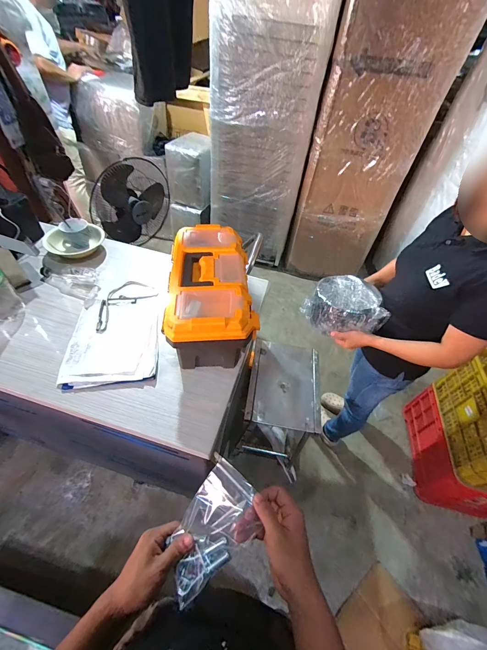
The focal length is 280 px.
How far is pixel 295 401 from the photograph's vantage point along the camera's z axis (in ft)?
3.613

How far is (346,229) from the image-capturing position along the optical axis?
2198 mm

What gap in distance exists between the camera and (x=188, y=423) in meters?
0.697

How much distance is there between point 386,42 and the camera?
1.420m

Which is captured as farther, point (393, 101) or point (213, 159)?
point (213, 159)

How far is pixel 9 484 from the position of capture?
1.420 m

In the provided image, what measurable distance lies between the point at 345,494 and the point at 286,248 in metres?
1.891

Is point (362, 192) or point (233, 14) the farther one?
point (362, 192)

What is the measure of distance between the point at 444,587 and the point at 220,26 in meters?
2.911

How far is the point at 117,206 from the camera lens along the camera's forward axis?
1.310 m

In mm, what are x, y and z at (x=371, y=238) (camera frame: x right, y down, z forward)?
(1010, -684, 2208)

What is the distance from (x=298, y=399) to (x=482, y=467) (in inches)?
30.34

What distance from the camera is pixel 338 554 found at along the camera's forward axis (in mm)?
1243

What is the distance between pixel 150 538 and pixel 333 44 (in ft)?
7.283

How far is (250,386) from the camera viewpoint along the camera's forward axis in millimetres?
1127

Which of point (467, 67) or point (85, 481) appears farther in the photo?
point (467, 67)

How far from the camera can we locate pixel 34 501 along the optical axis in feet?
4.388

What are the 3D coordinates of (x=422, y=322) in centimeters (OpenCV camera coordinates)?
(50.8, -0.8, 79.1)

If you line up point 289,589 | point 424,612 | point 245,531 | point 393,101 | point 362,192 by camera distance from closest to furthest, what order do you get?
point 289,589 < point 245,531 < point 424,612 < point 393,101 < point 362,192

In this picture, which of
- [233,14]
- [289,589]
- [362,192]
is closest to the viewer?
[289,589]

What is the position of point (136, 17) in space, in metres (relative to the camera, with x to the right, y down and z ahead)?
(-0.256, -0.738, 0.671)

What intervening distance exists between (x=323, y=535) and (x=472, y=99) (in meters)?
2.493

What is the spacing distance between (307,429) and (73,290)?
964 mm
